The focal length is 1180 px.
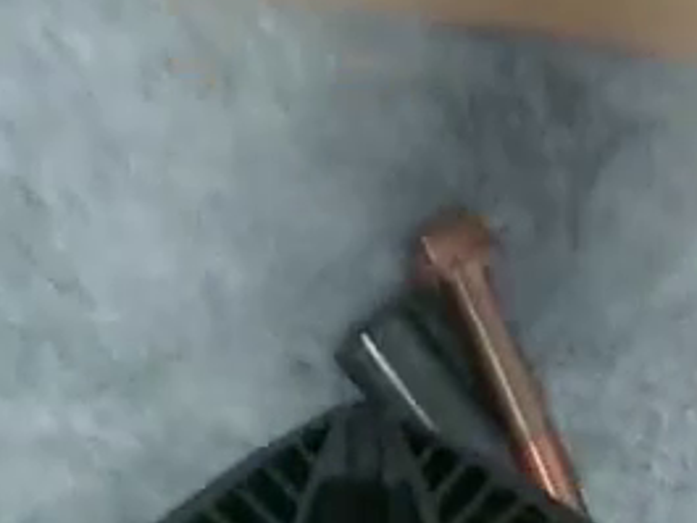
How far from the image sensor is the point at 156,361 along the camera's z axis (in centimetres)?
23.1

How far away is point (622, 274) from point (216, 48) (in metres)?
0.10

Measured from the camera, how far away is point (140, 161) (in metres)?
0.23

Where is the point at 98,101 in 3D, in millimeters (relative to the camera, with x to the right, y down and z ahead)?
(-48, -31, 232)

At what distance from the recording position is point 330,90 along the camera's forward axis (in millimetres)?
241

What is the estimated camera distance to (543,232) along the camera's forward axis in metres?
0.25

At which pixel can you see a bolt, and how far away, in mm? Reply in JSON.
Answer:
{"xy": [490, 356], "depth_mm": 232}

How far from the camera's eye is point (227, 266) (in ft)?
0.77

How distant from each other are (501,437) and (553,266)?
39mm

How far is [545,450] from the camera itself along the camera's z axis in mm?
236

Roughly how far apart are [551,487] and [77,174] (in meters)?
0.11

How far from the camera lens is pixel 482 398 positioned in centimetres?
23.7

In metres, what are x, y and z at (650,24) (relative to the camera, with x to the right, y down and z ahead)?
(0.060, -0.047, 0.231)

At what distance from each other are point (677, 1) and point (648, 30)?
0.073ft

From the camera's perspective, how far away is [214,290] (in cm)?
23.3
